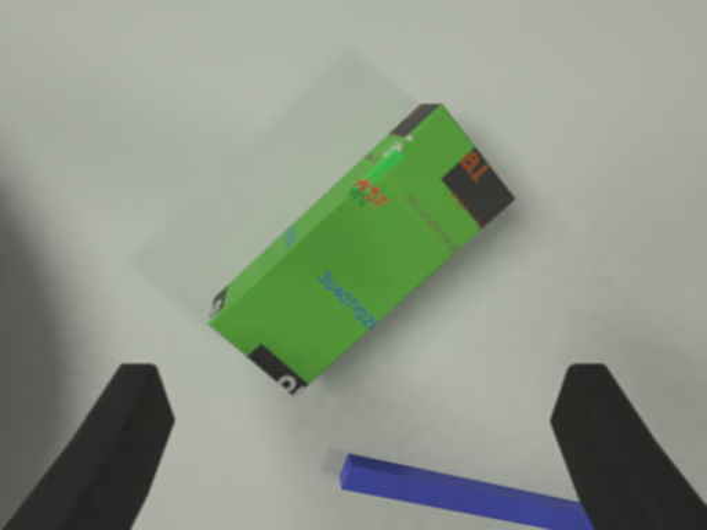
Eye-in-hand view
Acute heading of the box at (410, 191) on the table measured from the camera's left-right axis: 42°
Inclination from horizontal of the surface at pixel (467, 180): 0°
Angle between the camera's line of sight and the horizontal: 70°
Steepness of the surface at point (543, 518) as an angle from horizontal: 0°
